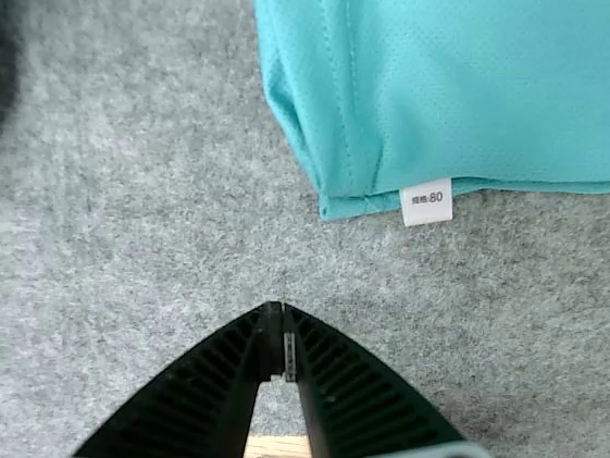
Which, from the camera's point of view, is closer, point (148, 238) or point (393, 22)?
point (393, 22)

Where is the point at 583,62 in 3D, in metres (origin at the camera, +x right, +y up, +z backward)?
(0.071, 0.042, -0.128)

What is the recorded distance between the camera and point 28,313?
0.577 ft

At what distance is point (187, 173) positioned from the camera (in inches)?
5.96

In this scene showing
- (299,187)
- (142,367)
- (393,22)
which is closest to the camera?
(393,22)

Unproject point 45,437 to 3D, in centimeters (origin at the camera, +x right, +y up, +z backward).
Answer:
(-10.9, -8.7, -20.5)

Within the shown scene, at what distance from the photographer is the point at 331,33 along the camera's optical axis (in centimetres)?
11.6

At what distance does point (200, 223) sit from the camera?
15.9 centimetres

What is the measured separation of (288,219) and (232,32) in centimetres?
5.8

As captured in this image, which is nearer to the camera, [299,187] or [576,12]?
[576,12]

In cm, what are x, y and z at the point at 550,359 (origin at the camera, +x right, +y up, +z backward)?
(9.3, -4.9, -18.8)

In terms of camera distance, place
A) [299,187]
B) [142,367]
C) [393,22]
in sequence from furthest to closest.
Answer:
1. [142,367]
2. [299,187]
3. [393,22]

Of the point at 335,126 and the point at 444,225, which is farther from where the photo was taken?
the point at 444,225

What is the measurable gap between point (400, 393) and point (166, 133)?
3.86 inches

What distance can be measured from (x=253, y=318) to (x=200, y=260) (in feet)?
0.148

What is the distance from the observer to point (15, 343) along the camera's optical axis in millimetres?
182

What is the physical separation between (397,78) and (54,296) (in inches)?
5.32

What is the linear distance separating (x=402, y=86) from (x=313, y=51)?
0.083ft

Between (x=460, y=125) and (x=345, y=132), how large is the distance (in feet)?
0.106

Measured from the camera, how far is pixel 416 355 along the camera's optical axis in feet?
0.611

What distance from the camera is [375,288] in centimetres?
17.2

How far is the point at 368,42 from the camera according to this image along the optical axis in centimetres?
12.1

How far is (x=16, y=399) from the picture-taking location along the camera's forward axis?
0.642 feet
